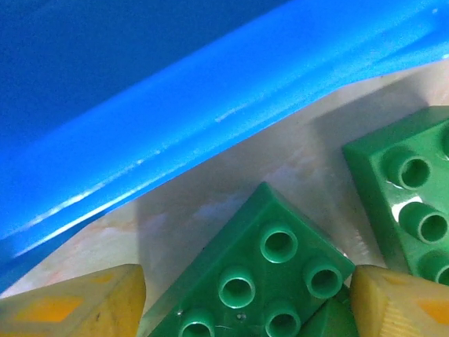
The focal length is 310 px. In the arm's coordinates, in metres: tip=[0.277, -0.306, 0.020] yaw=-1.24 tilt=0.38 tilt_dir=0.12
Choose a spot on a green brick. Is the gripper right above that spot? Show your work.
Green brick: pixel (259, 277)
Going straight down, the gripper lands at: (246, 260)
Gap right in the image ≈ 0.003 m
Gap up in the image ≈ 0.002 m
Image right, in the arm's axes = (cos(yaw), sin(yaw)) = (cos(-1.24), sin(-1.24)) = (0.325, -0.946)
Image up, in the arm's axes = (-sin(yaw), cos(yaw)) = (0.946, 0.325)
Move = gap right × image right + gap up × image up = 0.003 × (0.325, -0.946) + 0.002 × (0.946, 0.325) = (0.003, -0.002) m
New position = tip + move = (0.277, -0.306) + (0.003, -0.002) = (0.280, -0.308) m
Distance to move = √(0.003² + (-0.002)²) = 0.004 m
Lined up (within 0.02 m)? 0.004 < 0.02, so yes
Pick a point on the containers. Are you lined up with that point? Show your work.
Containers: pixel (228, 102)
Going straight down, the gripper lands at: (246, 260)
Gap right in the image ≈ -0.006 m
Gap up in the image ≈ 0.044 m
Image right, in the arm's axes = (cos(yaw), sin(yaw)) = (cos(-1.24), sin(-1.24)) = (0.325, -0.946)
Image up, in the arm's axes = (-sin(yaw), cos(yaw)) = (0.946, 0.325)
Move = gap right × image right + gap up × image up = -0.006 × (0.325, -0.946) + 0.044 × (0.946, 0.325) = (0.040, 0.020) m
New position = tip + move = (0.277, -0.306) + (0.040, 0.020) = (0.317, -0.286) m
Distance to move = √(0.040² + 0.020²) = 0.045 m
Lined up (within 0.02 m)? 0.045 ≥ 0.02, so no
